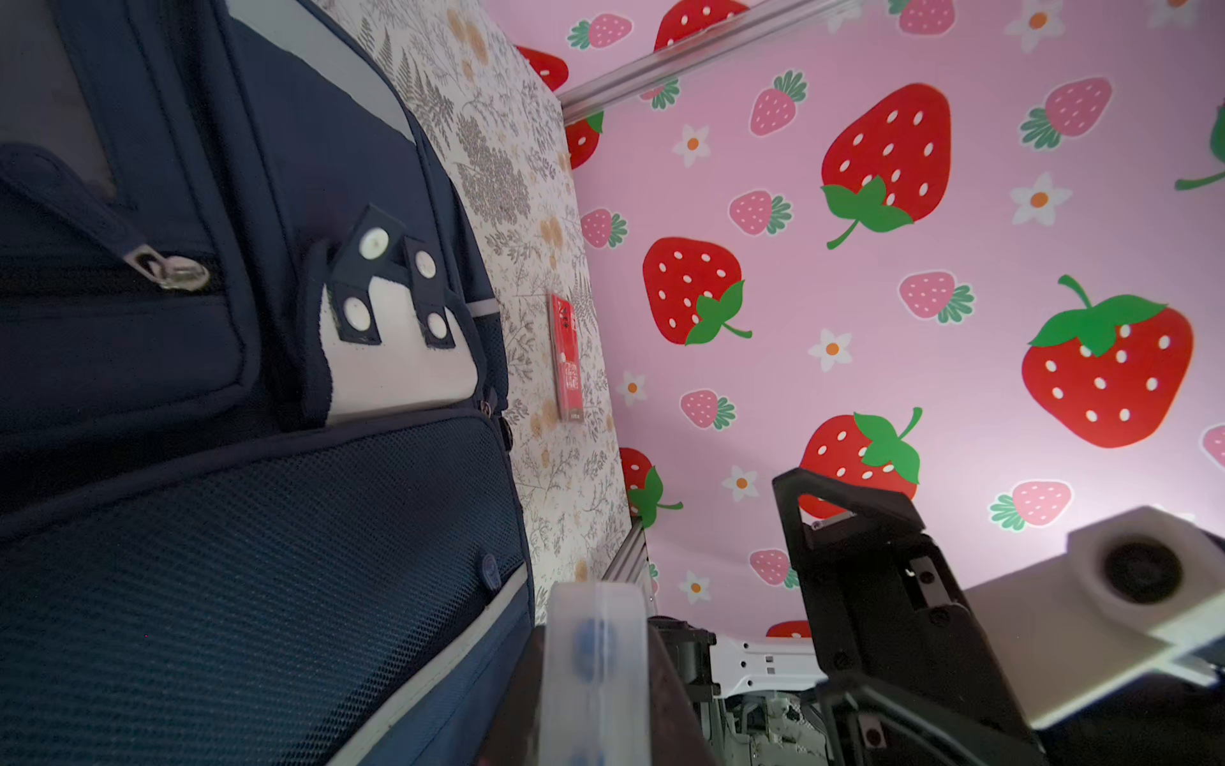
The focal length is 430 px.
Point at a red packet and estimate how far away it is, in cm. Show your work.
Pixel: (563, 330)
Opposite edges: (560, 297), (572, 420)
Span in the image = √((572 - 560)² + (420 - 297)²) = 124 px
Real span ≈ 16.1 cm
Distance = focal length × real span / span in the image = 430 × 16.1 / 124 = 55.8 cm
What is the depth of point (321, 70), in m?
0.201
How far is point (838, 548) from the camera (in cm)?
22.2
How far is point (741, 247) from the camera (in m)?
0.715
